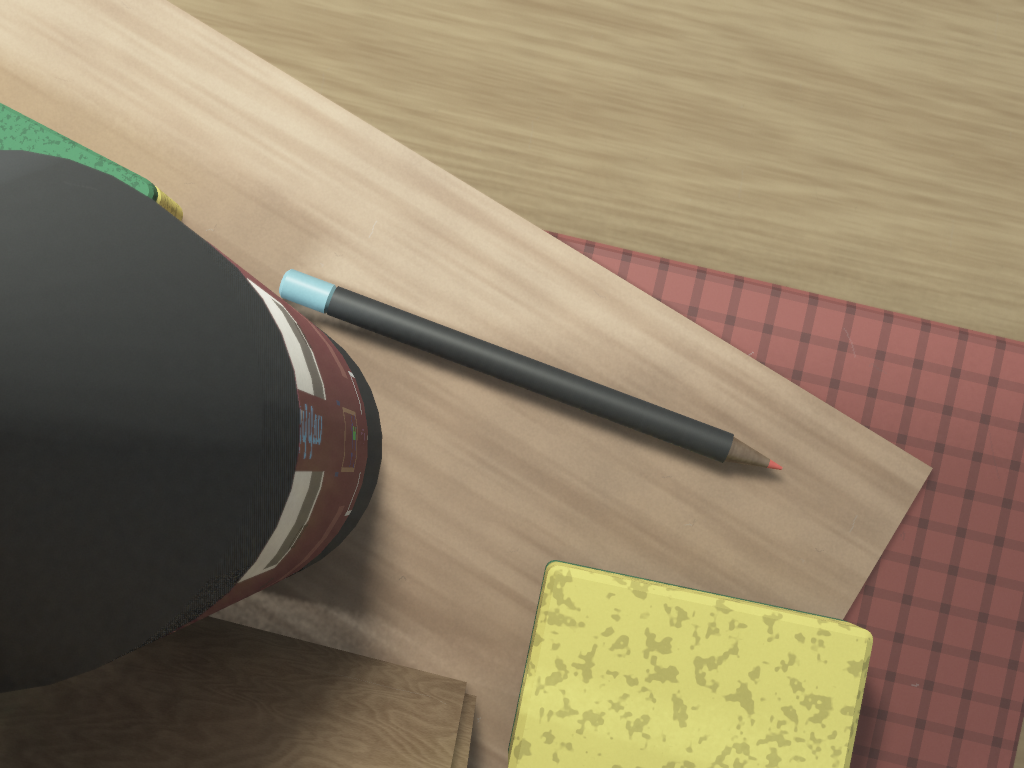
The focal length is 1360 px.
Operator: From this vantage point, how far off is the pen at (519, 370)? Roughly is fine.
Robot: approximately 37 centimetres
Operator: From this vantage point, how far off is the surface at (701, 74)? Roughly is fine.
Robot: approximately 121 centimetres
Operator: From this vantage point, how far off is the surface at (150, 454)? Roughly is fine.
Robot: approximately 17 centimetres
